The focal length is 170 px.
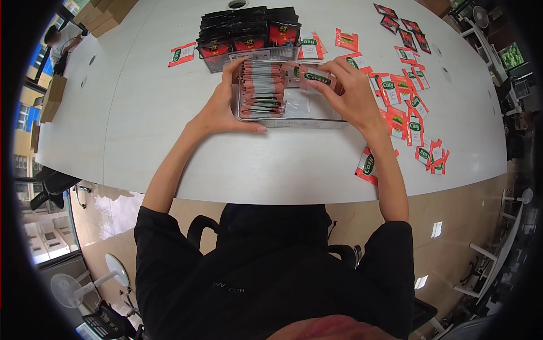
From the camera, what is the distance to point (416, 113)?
355 millimetres

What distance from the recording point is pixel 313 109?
0.351m

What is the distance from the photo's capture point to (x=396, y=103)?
1.171ft

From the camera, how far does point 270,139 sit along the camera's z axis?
347 millimetres

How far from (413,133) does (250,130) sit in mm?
401

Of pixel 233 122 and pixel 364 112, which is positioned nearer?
pixel 364 112

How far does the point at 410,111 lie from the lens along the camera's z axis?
358 mm

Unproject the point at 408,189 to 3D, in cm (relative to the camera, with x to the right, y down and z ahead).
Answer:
(32.6, 8.0, 34.8)

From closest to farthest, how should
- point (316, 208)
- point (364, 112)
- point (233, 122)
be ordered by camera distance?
1. point (364, 112)
2. point (233, 122)
3. point (316, 208)

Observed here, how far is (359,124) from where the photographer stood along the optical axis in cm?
26.0

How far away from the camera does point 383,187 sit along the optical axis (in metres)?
0.303

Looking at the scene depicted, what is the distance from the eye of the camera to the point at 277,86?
277 millimetres

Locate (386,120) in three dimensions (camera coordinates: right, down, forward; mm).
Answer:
(252, -88, 350)

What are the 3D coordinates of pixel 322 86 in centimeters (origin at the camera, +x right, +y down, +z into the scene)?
(7.2, -12.1, 27.2)

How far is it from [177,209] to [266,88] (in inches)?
42.89

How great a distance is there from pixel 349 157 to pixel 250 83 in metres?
0.243

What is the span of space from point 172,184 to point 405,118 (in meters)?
0.563

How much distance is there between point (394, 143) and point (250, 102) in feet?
1.108

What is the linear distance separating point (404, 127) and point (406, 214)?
21.5 cm

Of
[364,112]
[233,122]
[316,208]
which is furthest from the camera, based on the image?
[316,208]

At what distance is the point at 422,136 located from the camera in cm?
35.0
